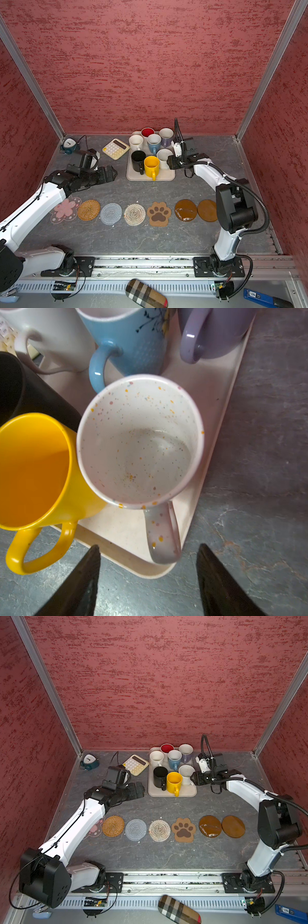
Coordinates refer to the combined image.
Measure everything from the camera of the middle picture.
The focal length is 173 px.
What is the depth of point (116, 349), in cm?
15.2
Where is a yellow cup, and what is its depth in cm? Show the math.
Position in the image: (22, 470)
Edge pixels: (6, 423), (66, 552)
Apparent span = √((66 - 6)² + (552 - 423)²) = 142 px
Actual span ≈ 12.7 cm
Distance from the camera = focal length · actual span / apparent span = 173 · 12.7 / 142 = 15.5 cm
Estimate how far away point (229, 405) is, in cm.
20.8
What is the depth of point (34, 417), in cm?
13.3
